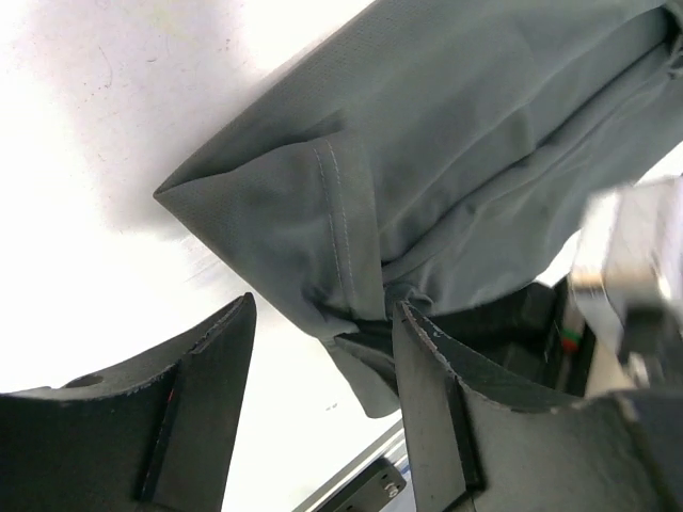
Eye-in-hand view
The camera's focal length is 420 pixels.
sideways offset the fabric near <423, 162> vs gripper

Something like 4.7 cm right.

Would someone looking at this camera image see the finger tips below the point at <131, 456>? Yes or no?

No.

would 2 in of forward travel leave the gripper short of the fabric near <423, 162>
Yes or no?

yes

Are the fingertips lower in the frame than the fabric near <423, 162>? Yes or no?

Yes.

